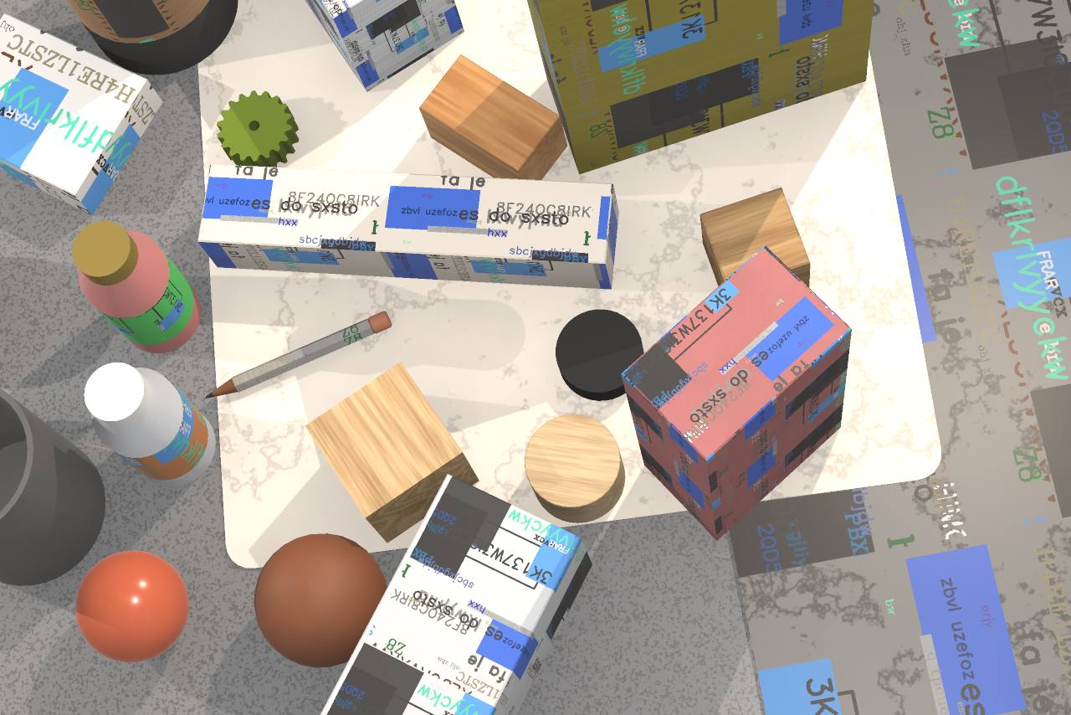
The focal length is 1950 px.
How far away from the viewer does pixel 878,526 sit?
=> About 1706 mm
Could you estimate how far pixel 410,27 is from the camera?
=> About 1062 mm
distance from camera to pixel 123,257?
=> About 972 mm
Pixel 810,336 closer than the cube at 752,231?
=> Yes
Is it pixel 1069,301 or pixel 248,560 that's closer to the camera?
=> Pixel 248,560
Give me the range from the camera to the box at 411,225.
=> About 1023 mm
How far into the scene is the cylinder at 575,468, counting from the camera?
=> About 978 mm
How far into the scene is pixel 713,9, counting from the camera?
=> About 933 mm
